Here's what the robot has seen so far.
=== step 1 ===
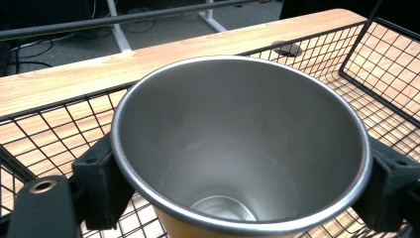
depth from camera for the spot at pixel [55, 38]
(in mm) 1481
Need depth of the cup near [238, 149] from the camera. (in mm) 123
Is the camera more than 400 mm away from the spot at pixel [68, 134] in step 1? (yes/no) no
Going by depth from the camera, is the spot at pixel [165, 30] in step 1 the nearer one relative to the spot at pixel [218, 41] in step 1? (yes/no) no
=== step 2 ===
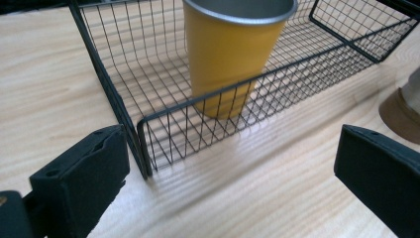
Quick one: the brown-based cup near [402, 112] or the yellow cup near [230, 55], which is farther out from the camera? brown-based cup
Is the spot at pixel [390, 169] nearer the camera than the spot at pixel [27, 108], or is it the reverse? spot at pixel [390, 169]
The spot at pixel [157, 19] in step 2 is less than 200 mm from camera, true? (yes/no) no
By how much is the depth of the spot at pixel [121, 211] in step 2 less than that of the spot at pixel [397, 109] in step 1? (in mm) 94
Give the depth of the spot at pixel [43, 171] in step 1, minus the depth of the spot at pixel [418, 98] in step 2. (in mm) -36
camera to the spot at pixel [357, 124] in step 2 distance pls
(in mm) 242
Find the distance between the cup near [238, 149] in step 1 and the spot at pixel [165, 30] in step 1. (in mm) 1686
